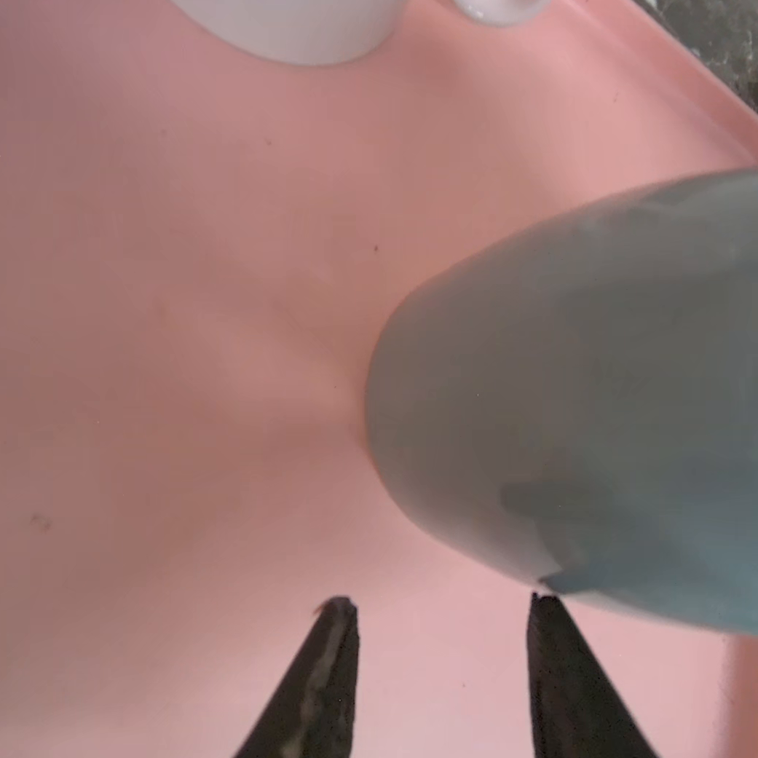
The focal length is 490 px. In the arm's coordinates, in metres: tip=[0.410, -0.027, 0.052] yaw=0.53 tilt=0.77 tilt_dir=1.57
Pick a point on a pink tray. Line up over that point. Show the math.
Pink tray: pixel (97, 234)
Going straight down, the gripper lands at: (374, 581)
Error right in the image ~ -0.068 m
Error up in the image ~ 0.077 m
Image right, in the arm's axes = (cos(yaw), sin(yaw)) = (cos(0.53), sin(0.53)) = (0.863, 0.506)
Image up, in the arm's axes = (-sin(yaw), cos(yaw)) = (-0.506, 0.863)
Move = error right * image right + error up * image up = -0.068 * (0.863, 0.506) + 0.077 * (-0.506, 0.863) = (-0.098, 0.032) m
Goal = tip + move = (0.410, -0.027) + (-0.098, 0.032) = (0.312, 0.005) m
Length of the move = sqrt((-0.098)**2 + 0.032**2) = 0.103 m
Lined up before the move (within 0.02 m)? 0.103 >= 0.02, so no
